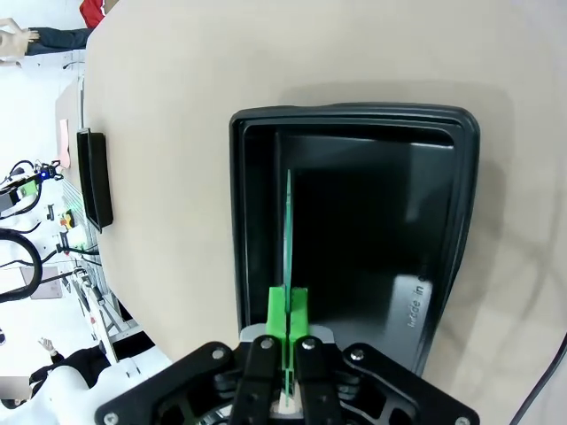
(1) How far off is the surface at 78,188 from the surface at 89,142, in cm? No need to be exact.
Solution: 129 cm.
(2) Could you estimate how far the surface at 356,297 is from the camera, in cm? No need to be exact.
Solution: 19 cm.
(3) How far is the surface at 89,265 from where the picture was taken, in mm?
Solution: 1565 mm.
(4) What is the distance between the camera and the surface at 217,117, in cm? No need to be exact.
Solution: 25 cm.
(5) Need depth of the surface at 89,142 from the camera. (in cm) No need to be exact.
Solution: 45 cm.
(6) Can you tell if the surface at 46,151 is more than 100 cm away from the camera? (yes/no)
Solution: Yes.
